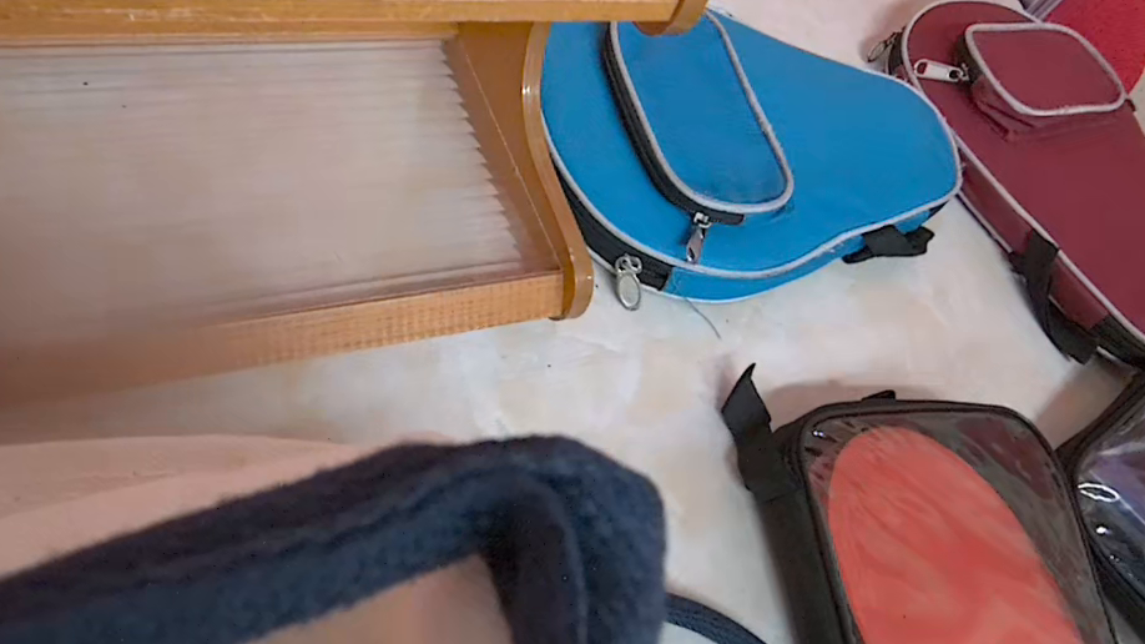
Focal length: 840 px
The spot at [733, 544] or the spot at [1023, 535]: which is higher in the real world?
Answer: spot at [1023, 535]
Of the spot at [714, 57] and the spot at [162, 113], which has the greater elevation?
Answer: spot at [714, 57]
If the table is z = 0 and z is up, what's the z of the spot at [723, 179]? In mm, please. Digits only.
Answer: 41
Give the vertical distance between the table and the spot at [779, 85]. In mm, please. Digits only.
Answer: 39
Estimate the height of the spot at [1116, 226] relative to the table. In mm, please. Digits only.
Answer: 34
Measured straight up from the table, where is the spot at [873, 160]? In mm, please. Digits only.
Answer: 36
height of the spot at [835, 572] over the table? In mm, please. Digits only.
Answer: 30
